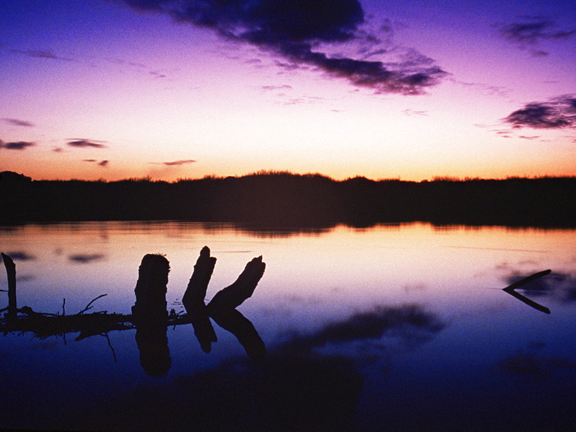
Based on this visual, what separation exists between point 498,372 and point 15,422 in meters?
7.85

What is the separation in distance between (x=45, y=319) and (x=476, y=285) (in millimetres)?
16101

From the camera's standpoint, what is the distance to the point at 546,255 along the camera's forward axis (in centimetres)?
3102

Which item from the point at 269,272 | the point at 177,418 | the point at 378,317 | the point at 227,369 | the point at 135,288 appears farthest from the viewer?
the point at 269,272

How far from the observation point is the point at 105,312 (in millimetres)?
11245

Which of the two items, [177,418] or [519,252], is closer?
[177,418]

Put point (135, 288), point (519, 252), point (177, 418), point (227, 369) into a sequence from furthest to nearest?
point (519, 252) → point (135, 288) → point (227, 369) → point (177, 418)

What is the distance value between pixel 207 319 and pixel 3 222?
7496cm

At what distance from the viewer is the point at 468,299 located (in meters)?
16.7

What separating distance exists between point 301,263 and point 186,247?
38.8 ft

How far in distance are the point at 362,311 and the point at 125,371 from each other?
8012 millimetres

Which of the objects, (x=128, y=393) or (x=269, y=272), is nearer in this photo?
(x=128, y=393)

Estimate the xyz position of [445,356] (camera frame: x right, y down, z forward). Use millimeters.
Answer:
(3161, 2830, 9726)

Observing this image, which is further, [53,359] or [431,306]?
[431,306]

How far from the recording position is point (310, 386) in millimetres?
7830

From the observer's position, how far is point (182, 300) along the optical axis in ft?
43.9

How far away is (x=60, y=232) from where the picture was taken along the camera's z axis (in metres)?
51.5

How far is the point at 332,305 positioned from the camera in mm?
15143

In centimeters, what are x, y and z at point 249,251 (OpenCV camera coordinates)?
(-251, 230, 3137)

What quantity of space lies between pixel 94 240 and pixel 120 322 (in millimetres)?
32773

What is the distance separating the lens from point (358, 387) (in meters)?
7.91

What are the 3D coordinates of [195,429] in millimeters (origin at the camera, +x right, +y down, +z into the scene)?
(-1232, 2835, 6334)

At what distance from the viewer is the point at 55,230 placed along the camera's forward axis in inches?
2143
